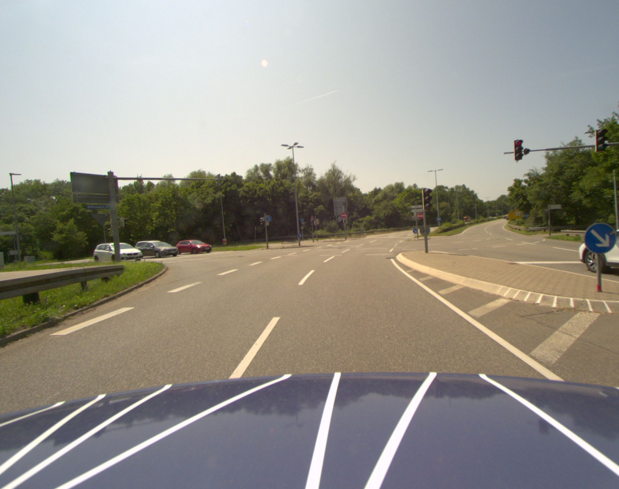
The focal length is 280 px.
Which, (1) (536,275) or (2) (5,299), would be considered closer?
(2) (5,299)

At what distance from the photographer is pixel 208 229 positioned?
189ft

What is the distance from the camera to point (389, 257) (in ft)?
49.3

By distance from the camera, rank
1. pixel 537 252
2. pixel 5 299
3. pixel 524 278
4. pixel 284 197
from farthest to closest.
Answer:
pixel 284 197
pixel 537 252
pixel 524 278
pixel 5 299

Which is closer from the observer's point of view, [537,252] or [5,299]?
[5,299]

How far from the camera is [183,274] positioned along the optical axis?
12.2m

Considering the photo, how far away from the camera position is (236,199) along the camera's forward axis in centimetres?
5020

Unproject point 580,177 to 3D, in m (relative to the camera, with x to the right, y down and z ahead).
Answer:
(31.36, -7.66, 29.19)

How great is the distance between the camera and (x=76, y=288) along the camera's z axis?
7.01 m

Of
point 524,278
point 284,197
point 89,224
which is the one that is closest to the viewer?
point 524,278

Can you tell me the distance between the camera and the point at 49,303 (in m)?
6.69

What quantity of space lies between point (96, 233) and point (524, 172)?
85205 millimetres

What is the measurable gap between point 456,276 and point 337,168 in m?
68.1

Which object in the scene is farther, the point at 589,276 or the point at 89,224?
the point at 89,224

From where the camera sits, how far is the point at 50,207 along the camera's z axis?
71431 millimetres

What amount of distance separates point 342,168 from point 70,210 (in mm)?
60952

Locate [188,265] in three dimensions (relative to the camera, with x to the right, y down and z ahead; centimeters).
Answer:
(-637, 111, 1592)

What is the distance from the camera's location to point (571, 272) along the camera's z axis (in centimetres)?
822

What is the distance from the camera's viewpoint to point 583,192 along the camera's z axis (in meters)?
23.9

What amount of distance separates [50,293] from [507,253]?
55.6 ft

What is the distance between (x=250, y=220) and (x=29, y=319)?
45.5 metres

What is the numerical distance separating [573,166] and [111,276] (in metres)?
41.5

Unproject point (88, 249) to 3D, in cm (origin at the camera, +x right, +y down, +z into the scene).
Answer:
(-5284, 93, 7427)
